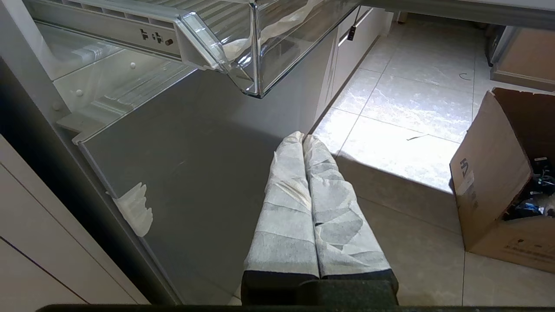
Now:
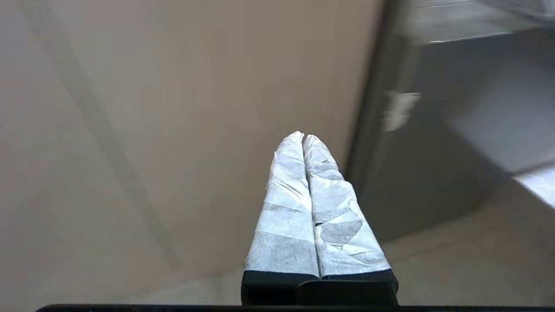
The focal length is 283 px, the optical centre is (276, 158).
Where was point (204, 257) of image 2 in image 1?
out of view
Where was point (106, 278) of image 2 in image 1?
out of view
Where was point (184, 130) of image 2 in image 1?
out of view
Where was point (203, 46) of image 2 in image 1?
out of view
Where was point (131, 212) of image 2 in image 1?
out of view
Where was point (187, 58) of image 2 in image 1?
out of view
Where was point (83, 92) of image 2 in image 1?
out of view
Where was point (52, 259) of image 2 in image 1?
out of view
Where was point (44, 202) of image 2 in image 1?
out of view
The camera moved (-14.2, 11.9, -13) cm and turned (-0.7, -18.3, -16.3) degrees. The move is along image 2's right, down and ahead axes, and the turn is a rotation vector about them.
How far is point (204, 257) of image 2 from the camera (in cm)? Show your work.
Same point in image 1: out of view, so can't triangulate
Depth by eye ≈ 89.3 cm
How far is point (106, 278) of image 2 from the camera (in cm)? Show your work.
Same point in image 1: out of view, so can't triangulate
Depth by eye ≈ 80.9 cm
